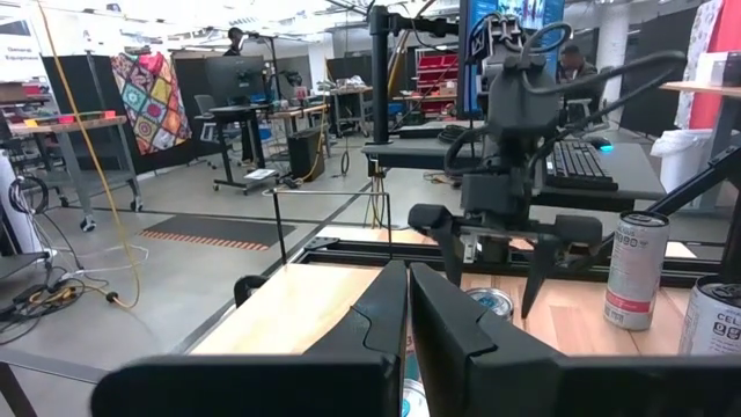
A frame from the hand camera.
The estimated length of the can at [642, 233] is 16cm.
The range from the camera to the can at [642, 233] is 46cm.
